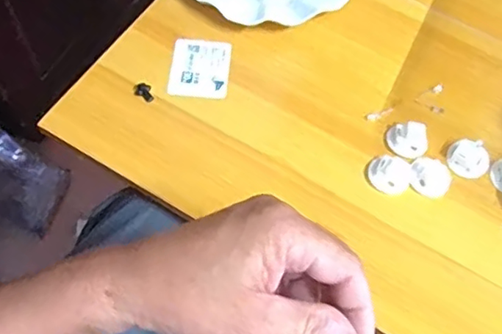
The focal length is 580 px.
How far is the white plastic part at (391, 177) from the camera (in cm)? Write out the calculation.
Endpoints: (365, 174), (411, 174)
Actual size: about 3.7 cm
Size in pixels = 411 - 365 = 46 px
Distance from the camera = focal length * actual size / size in pixels = 580 * 3.7 / 46 = 46.7 cm
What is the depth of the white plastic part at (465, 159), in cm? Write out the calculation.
Endpoints: (446, 158), (490, 158)
Actual size: about 3.6 cm
Size in pixels = 490 - 446 = 44 px
Distance from the camera = focal length * actual size / size in pixels = 580 * 3.6 / 44 = 47.5 cm
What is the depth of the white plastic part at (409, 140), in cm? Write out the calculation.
Endpoints: (384, 140), (428, 140)
Actual size: about 3.6 cm
Size in pixels = 428 - 384 = 44 px
Distance from the camera = focal length * actual size / size in pixels = 580 * 3.6 / 44 = 47.5 cm
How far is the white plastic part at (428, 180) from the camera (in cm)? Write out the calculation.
Endpoints: (431, 157), (431, 198)
Actual size: about 3.3 cm
Size in pixels = 198 - 157 = 41 px
Distance from the camera = focal length * actual size / size in pixels = 580 * 3.3 / 41 = 46.7 cm
